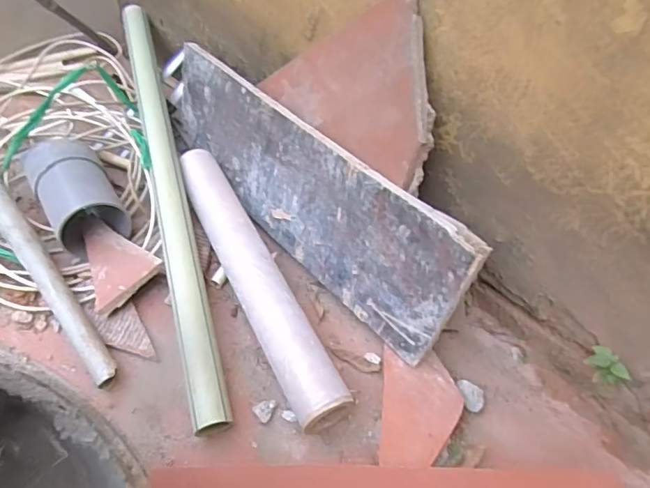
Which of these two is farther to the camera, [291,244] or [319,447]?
[291,244]

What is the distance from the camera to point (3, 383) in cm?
27.7

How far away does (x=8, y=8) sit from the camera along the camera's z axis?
1.102 metres

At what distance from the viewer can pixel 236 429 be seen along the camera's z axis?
0.640 m

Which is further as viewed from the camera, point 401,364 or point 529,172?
point 401,364

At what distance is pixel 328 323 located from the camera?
0.743 metres

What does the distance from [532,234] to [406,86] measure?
240 mm

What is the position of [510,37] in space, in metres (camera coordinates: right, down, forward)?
(0.188, -0.209, 0.500)

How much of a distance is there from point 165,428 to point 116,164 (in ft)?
1.809

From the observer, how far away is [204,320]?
676 mm

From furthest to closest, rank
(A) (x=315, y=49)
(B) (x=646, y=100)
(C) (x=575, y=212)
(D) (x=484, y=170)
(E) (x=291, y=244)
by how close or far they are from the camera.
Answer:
(E) (x=291, y=244) → (A) (x=315, y=49) → (D) (x=484, y=170) → (C) (x=575, y=212) → (B) (x=646, y=100)

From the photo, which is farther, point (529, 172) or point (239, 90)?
point (239, 90)

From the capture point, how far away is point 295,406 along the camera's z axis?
0.609 meters

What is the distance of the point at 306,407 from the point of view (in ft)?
1.962

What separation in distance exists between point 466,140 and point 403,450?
38.6 cm

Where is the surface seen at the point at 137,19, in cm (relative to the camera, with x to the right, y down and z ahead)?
(-39.9, -47.7, 105.0)

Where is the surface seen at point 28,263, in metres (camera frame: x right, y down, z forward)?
(-0.440, 0.029, 0.734)

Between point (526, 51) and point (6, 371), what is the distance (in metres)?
0.512

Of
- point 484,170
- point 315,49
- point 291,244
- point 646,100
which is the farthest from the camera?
point 291,244

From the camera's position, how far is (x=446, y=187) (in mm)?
681

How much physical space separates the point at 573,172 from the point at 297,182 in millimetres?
379

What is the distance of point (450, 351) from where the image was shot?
0.722m

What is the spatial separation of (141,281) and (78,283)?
11.9cm
